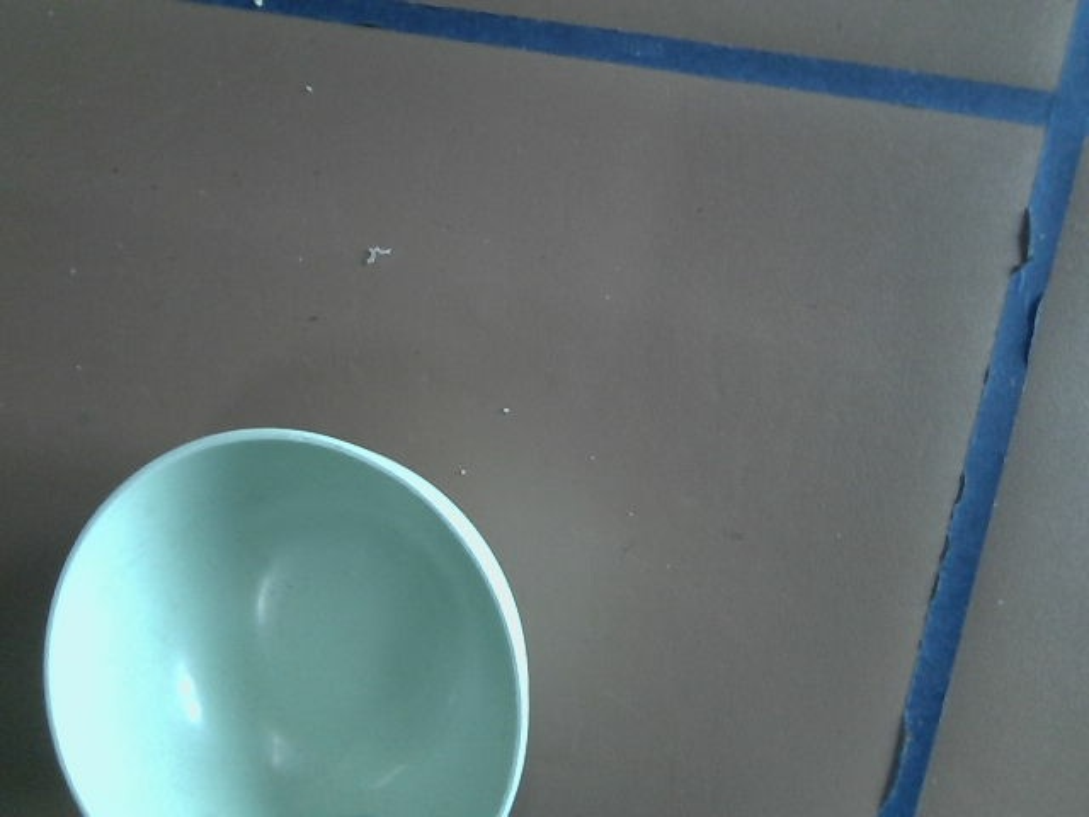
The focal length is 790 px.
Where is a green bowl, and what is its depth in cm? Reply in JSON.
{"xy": [285, 637], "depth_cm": 25.6}
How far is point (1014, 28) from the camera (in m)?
0.22
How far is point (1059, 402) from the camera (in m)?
0.22
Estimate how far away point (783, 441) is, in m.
0.24
